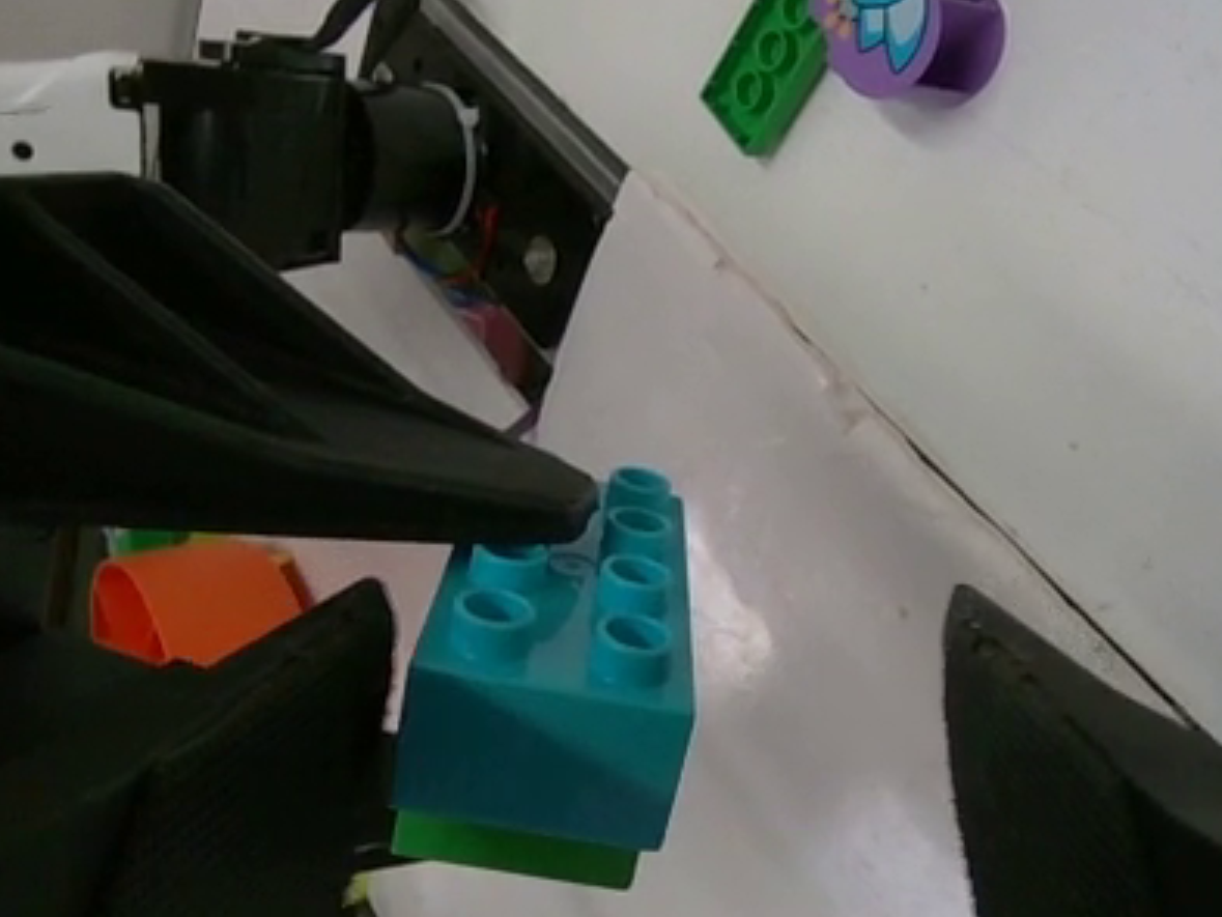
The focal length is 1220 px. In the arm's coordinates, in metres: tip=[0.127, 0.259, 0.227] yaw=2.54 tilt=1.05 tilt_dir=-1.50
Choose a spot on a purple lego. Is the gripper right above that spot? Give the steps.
Purple lego: pixel (906, 4)
Spot straight below the gripper: (664, 610)
Error right in the picture ≈ -0.108 m (measured parallel to the ground, though from here the point appears right of the landing spot)
Error up in the picture ≈ 0.119 m
Picture right, in the arm's axes = (cos(yaw), sin(yaw)) = (cos(2.54), sin(2.54)) = (-0.824, 0.566)
Picture up, in the arm's axes = (-sin(yaw), cos(yaw)) = (-0.566, -0.824)
Move = error right · picture right + error up · picture up = -0.108 · (-0.824, 0.566) + 0.119 · (-0.566, -0.824) = (0.022, -0.159) m
New position = tip + move = (0.127, 0.259) + (0.022, -0.159) = (0.149, 0.100) m
Length of the move = √(0.022² + (-0.159)²) = 0.161 m
Lined up (within 0.02 m)? 0.161 ≥ 0.02, so no
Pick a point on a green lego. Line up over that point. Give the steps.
Green lego: pixel (766, 76)
Spot straight below the gripper: (664, 610)
Error right in the picture ≈ -0.185 m (measured parallel to the ground, though from here the point appears right of the landing spot)
Error up in the picture ≈ 0.113 m
Picture right, in the arm's axes = (cos(yaw), sin(yaw)) = (cos(2.54), sin(2.54)) = (-0.824, 0.566)
Picture up, in the arm's axes = (-sin(yaw), cos(yaw)) = (-0.566, -0.824)
Move = error right · picture right + error up · picture up = -0.185 · (-0.824, 0.566) + 0.113 · (-0.566, -0.824) = (0.088, -0.198) m
New position = tip + move = (0.127, 0.259) + (0.088, -0.198) = (0.215, 0.061) m
Length of the move = √(0.088² + (-0.198)²) = 0.217 m
Lined up before the move (within 0.02 m)? 0.217 ≥ 0.02, so no
